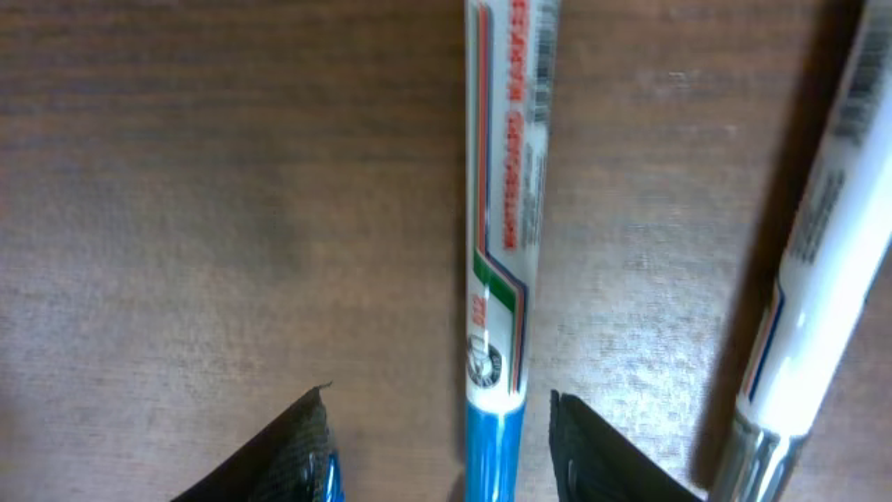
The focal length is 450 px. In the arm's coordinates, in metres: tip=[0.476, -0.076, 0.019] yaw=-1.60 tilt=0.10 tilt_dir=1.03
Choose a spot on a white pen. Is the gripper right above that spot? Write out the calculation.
White pen: at (838, 244)
Spot straight below the gripper: (450, 343)
Error right in the picture ~ 0.074 m
Error up in the picture ~ 0.037 m
Picture right, in the arm's axes = (cos(yaw), sin(yaw)) = (cos(-1.60), sin(-1.60)) = (-0.029, -1.000)
Picture up, in the arm's axes = (-sin(yaw), cos(yaw)) = (1.000, -0.029)
Move = error right * picture right + error up * picture up = 0.074 * (-0.029, -1.000) + 0.037 * (1.000, -0.029) = (0.035, -0.075) m
Goal = tip + move = (0.476, -0.076) + (0.035, -0.075) = (0.511, -0.151) m
Length of the move = sqrt(0.035**2 + (-0.075)**2) = 0.083 m
Lined up (within 0.02 m)? 0.083 >= 0.02, so no
